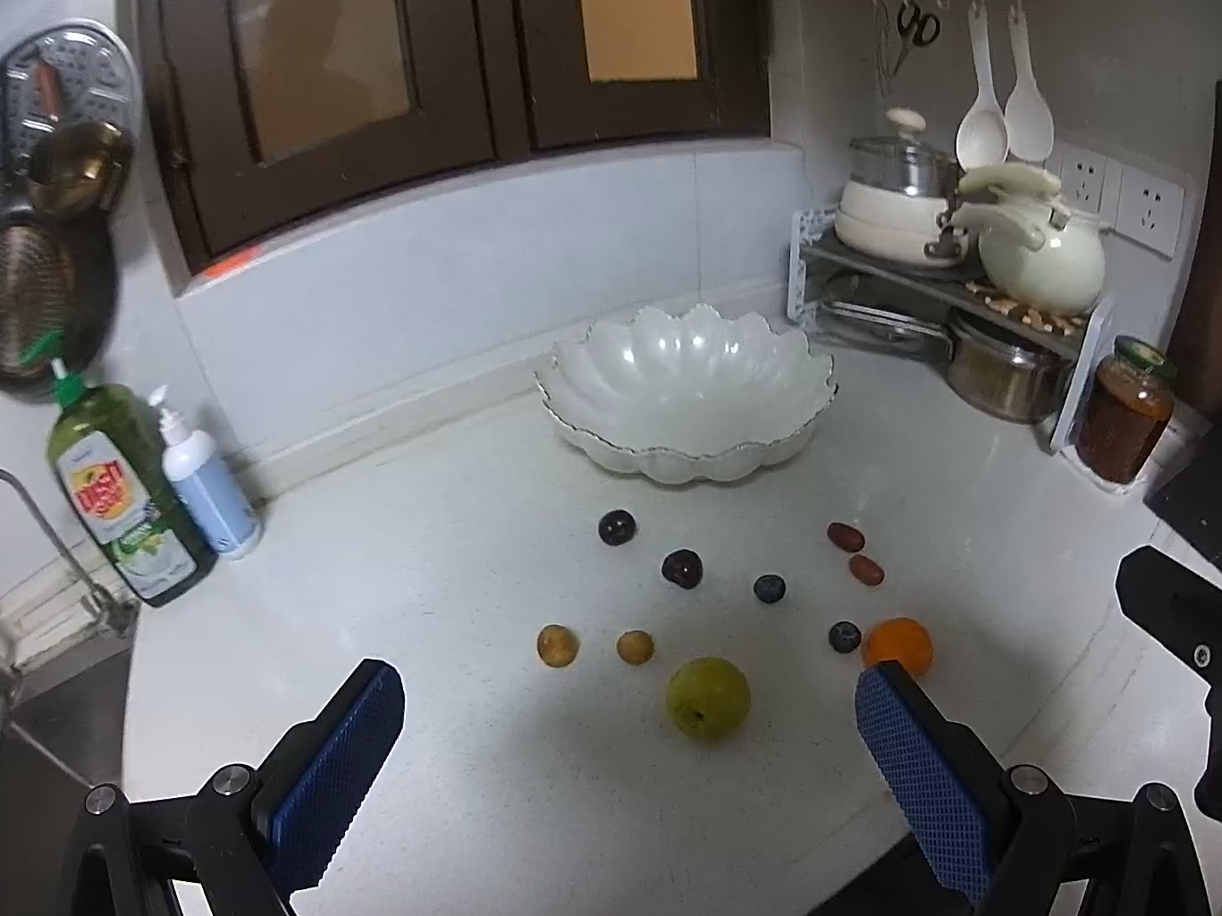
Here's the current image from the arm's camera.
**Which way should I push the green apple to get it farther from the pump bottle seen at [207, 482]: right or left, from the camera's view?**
right

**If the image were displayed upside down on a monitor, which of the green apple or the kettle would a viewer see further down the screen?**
the kettle

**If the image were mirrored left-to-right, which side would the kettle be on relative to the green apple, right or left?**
left

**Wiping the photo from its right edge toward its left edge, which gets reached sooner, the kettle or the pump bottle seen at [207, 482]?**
the kettle

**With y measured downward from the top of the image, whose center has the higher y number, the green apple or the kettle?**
the green apple

